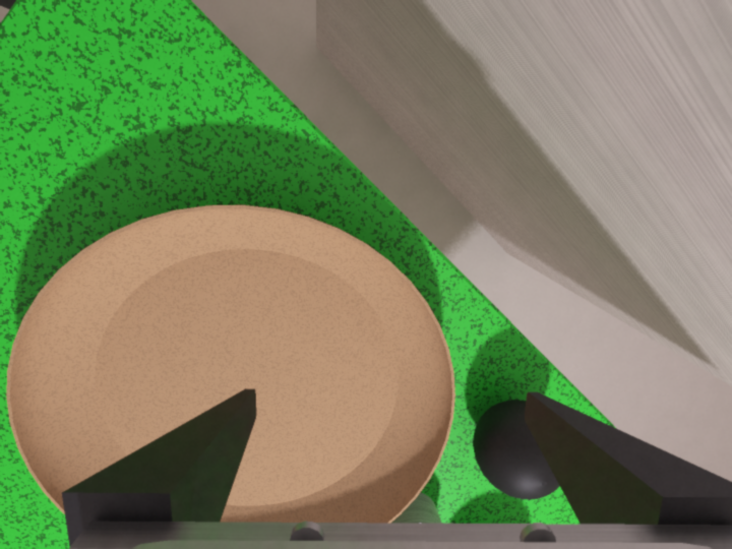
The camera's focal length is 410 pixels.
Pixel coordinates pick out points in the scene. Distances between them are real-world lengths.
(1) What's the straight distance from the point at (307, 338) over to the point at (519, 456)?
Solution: 13.6 cm.
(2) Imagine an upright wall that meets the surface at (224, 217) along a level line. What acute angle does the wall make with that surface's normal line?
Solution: 48°.
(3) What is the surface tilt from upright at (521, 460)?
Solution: 53°.
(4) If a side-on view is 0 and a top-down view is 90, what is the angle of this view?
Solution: 71°.
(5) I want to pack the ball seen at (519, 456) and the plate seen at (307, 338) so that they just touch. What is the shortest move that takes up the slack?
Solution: 2.1 cm.
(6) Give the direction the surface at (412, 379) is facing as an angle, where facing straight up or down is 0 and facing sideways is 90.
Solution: 31°.
